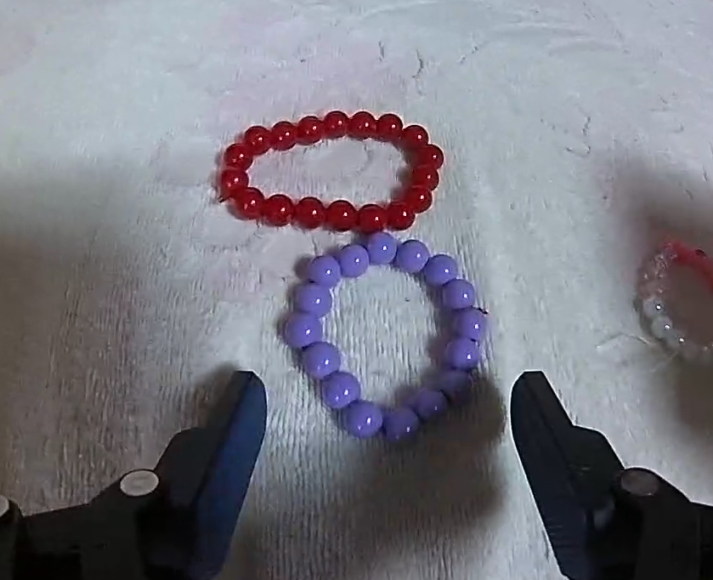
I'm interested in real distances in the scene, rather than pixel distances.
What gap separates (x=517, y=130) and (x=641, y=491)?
0.156 m

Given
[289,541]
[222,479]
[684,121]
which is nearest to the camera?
[222,479]

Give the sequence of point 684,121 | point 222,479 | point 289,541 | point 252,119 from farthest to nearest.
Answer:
point 684,121 → point 252,119 → point 289,541 → point 222,479

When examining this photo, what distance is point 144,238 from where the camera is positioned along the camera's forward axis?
0.458 feet

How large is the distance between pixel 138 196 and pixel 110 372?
5.5 centimetres

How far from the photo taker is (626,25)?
28.9 cm

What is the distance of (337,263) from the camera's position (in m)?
0.145

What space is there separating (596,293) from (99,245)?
156 millimetres

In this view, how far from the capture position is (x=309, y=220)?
15.1 centimetres

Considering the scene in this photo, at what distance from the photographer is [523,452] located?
0.109 m

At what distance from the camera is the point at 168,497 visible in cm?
7.8

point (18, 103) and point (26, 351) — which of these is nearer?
point (26, 351)

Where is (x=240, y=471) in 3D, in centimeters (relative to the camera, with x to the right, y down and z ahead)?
(-2.3, 3.6, 9.8)

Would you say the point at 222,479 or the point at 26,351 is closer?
the point at 222,479

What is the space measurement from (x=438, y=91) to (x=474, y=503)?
0.150m

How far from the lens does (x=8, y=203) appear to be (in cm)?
13.5

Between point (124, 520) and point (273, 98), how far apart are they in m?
0.146

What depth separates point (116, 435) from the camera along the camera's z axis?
114 millimetres

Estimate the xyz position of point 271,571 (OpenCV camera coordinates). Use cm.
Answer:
(-2.0, 6.5, 10.6)

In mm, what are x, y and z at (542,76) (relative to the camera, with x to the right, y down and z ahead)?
(87, -100, 219)

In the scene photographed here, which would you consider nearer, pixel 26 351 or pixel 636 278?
pixel 26 351

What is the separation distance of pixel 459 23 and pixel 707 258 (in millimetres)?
159

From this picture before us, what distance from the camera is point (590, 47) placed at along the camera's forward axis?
25.2 centimetres
